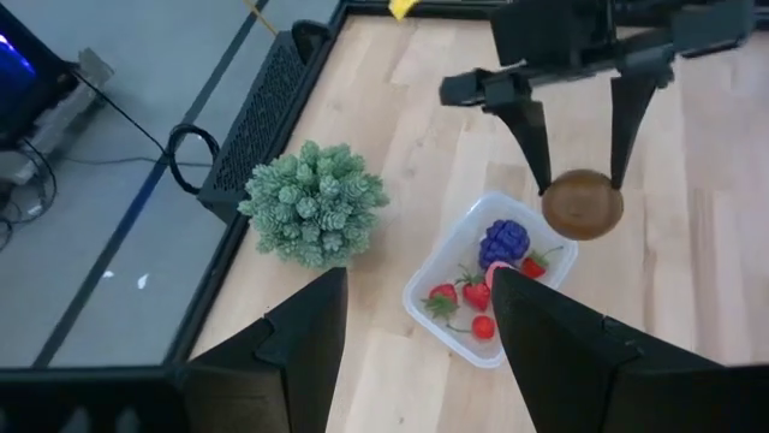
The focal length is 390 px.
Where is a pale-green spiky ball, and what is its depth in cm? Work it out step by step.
Pixel: (316, 196)
Edges: (260, 235), (377, 177)
Size in the image = sqrt((377 - 260)**2 + (235 - 177)**2) = 131 px
Actual size ~ 14.1 cm
Depth = focal length * actual size / size in the image = 390 * 14.1 / 131 = 42.0 cm
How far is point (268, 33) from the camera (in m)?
2.135
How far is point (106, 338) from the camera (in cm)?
142.3
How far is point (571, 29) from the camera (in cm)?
19.7
